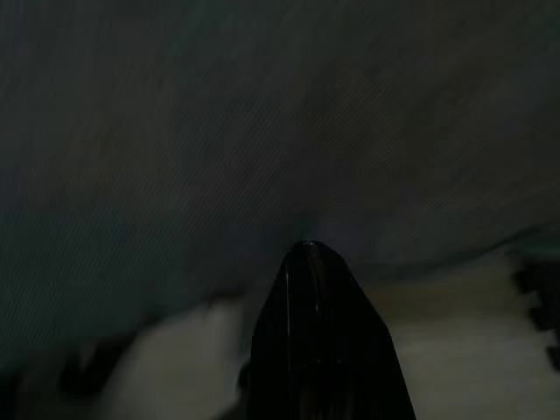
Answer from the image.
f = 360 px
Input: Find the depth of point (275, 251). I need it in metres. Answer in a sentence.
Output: The range from the camera to point (275, 251) is 0.104 metres.
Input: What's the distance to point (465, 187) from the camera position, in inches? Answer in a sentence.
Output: Measured from the camera, point (465, 187) is 4.1 inches away.
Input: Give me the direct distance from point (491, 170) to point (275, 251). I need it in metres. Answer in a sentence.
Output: Measured in 3D, the distance from point (491, 170) to point (275, 251) is 0.067 metres.
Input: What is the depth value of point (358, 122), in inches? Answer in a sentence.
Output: Point (358, 122) is at a depth of 3.5 inches.
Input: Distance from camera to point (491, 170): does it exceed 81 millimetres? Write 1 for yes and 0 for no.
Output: 1
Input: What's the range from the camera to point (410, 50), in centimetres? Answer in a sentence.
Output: Point (410, 50) lies at roughly 8.3 centimetres from the camera.
